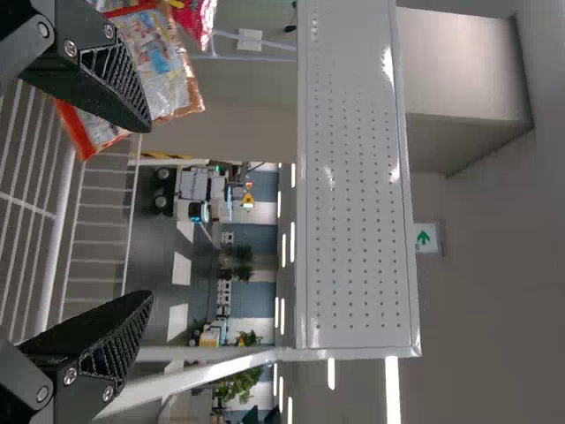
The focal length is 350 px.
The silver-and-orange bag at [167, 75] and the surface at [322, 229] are 331 mm apart.
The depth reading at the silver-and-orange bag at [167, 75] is 521 mm.
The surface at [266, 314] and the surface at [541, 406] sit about 8278 mm from each other.
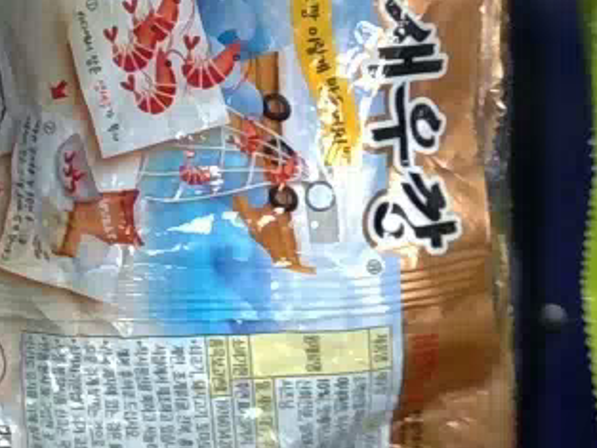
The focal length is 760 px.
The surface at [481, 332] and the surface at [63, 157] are 101 mm apart.
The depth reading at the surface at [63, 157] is 157 mm.
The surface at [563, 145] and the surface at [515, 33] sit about 34 mm from each other.
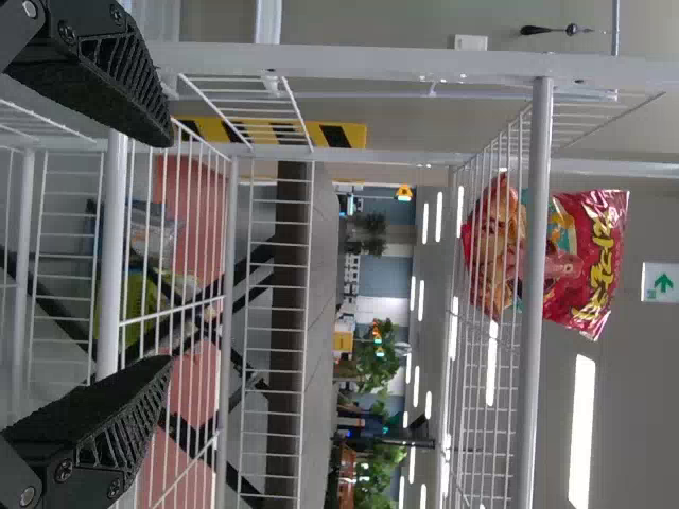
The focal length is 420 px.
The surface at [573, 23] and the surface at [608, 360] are 1838 mm apart.
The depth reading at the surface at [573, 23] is 1470 mm.
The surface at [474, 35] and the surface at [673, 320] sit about 1597 mm from each other.
